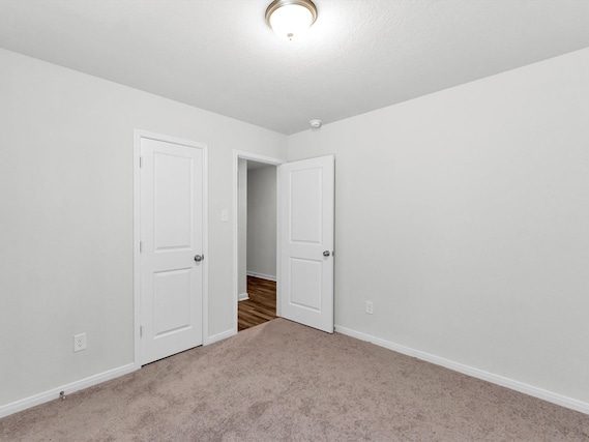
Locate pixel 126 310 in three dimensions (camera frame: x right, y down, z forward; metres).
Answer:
(-1.43, 0.76, 2.52)

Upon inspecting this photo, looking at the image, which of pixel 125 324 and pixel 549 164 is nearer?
pixel 549 164

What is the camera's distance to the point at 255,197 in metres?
6.67

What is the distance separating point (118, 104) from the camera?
97.4 inches

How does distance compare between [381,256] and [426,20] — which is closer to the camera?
[426,20]

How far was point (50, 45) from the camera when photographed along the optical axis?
1943mm

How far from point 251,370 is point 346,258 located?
4.89ft

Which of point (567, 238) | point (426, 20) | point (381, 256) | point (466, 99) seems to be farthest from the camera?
point (381, 256)

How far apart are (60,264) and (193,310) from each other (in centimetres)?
118

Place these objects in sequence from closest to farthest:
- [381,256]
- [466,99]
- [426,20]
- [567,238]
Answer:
1. [426,20]
2. [567,238]
3. [466,99]
4. [381,256]

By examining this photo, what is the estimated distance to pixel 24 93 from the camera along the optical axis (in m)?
2.07

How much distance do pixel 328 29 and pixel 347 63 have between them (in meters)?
0.43

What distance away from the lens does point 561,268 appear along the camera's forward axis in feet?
6.38

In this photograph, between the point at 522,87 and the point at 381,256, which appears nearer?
the point at 522,87

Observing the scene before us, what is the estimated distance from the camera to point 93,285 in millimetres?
2347

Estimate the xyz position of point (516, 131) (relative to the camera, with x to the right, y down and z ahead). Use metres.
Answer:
(1.69, -0.68, 2.12)

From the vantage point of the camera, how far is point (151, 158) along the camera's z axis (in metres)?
2.66

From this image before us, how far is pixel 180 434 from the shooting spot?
1.77 meters

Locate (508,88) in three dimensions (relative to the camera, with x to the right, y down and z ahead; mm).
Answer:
(1654, -1020, 2143)

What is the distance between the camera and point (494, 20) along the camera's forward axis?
159cm

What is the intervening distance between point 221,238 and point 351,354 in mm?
1788

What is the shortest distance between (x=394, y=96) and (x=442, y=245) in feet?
4.73

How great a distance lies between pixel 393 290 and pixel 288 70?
2.22 m
